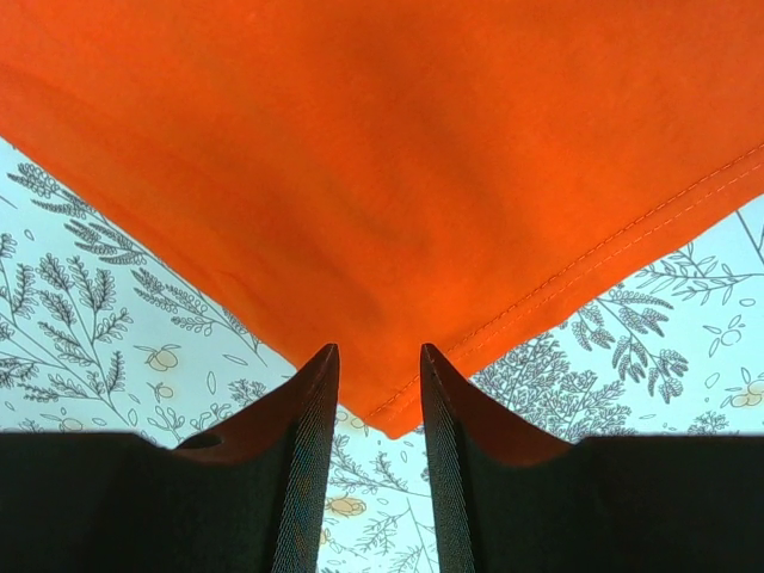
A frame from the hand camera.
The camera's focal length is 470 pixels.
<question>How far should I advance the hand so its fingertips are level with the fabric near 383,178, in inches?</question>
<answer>The axial distance from the jaws to the fabric near 383,178 is 1.9 in.</answer>
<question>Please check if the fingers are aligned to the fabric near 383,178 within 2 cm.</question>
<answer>no</answer>
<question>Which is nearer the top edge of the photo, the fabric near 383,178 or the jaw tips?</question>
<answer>The fabric near 383,178 is closer to the top edge than the jaw tips.</answer>
